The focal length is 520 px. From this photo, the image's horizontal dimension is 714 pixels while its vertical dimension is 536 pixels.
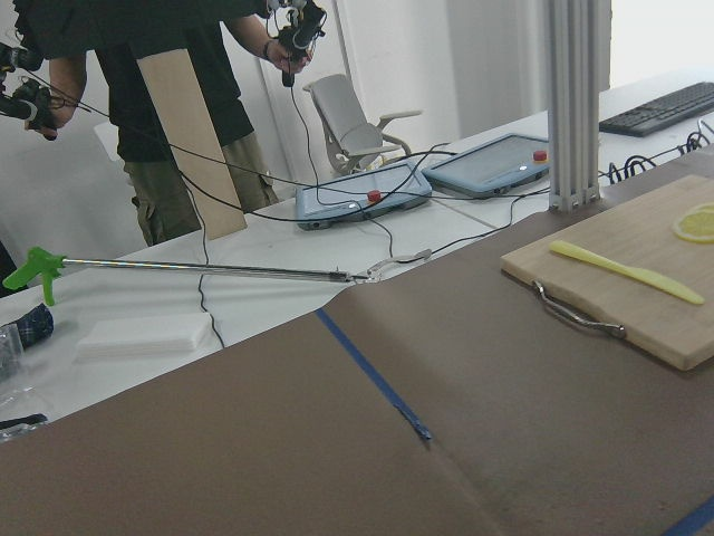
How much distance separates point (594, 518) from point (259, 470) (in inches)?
10.18

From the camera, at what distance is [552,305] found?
512 millimetres

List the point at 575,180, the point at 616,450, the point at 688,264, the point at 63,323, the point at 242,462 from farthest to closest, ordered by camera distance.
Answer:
the point at 63,323 → the point at 575,180 → the point at 688,264 → the point at 242,462 → the point at 616,450

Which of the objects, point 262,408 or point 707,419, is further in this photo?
point 262,408

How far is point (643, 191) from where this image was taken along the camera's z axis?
0.627 m

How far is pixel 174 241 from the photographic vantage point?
3.333ft

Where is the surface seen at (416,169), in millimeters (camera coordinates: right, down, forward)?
(115, -198, 1009)

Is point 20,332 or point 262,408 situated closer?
point 262,408

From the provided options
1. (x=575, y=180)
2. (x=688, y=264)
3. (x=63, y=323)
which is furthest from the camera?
(x=63, y=323)

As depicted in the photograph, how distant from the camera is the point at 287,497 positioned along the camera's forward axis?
0.412 m

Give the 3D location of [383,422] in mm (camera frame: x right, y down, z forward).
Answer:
(22, 131, 448)

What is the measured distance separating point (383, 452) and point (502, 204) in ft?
1.841

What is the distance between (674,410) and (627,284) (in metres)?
0.151

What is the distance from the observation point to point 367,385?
48.6cm

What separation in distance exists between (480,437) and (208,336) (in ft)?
1.454

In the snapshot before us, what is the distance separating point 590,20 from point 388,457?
50.7cm

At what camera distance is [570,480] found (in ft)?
1.206

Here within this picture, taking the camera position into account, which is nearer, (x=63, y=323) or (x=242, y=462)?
(x=242, y=462)

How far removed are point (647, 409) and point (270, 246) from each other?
0.674 metres

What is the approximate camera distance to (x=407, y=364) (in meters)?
0.494

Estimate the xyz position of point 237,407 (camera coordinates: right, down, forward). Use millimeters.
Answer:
(-117, 132, 504)

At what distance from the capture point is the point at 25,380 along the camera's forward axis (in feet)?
2.424

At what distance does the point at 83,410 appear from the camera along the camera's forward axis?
0.556 metres
